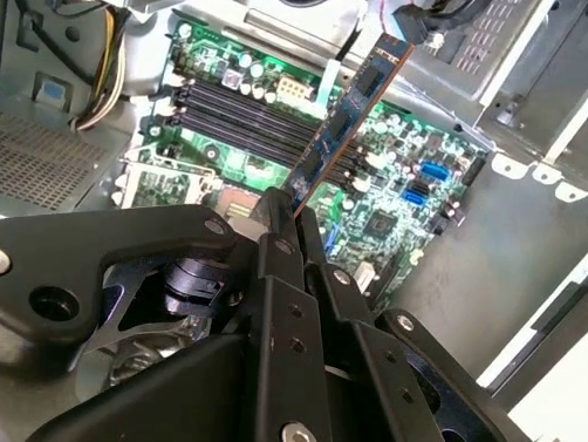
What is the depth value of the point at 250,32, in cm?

31.5 centimetres

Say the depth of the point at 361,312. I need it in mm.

113 millimetres

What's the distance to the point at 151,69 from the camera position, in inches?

12.6 inches

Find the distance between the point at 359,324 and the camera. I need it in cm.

10.1 centimetres

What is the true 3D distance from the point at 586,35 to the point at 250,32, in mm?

221 millimetres

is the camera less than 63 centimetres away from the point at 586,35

yes

